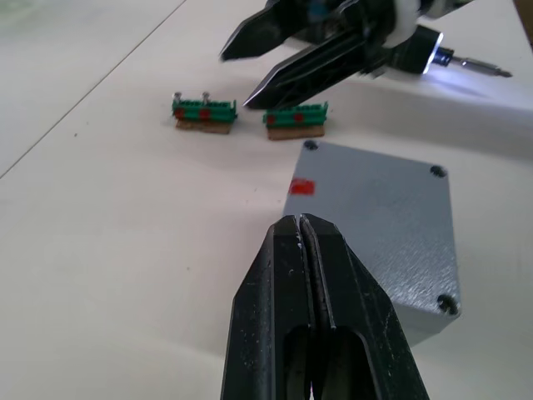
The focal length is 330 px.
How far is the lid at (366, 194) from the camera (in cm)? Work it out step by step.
Actual size ≈ 8.9 cm
Endpoints: (315, 141), (460, 290)
Apparent size = √((460 - 315)² + (290 - 141)²) = 208 px
Depth = focal length · actual size / apparent size = 330 · 8.9 / 208 = 14.1 cm
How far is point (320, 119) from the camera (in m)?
0.239
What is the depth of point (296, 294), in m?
0.063
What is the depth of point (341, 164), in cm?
15.7
